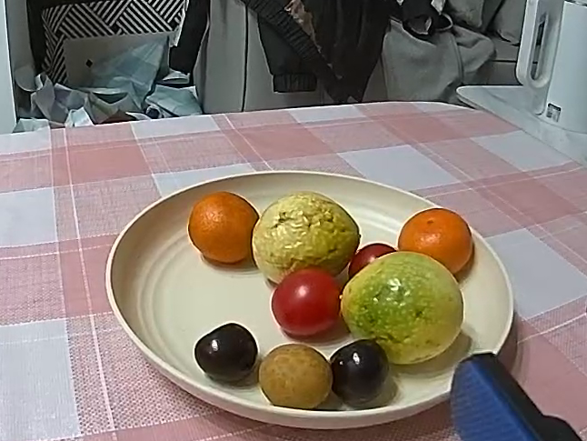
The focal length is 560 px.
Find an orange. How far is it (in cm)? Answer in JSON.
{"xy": [223, 221], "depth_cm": 29.6}
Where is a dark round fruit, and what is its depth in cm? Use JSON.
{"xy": [228, 352], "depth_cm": 22.2}
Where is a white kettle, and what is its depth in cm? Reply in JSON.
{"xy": [572, 32], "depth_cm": 73.2}
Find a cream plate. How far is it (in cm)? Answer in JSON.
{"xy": [167, 295], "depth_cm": 27.9}
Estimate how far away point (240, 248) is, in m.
0.297
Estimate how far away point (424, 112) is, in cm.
54.6
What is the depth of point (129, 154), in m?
0.454
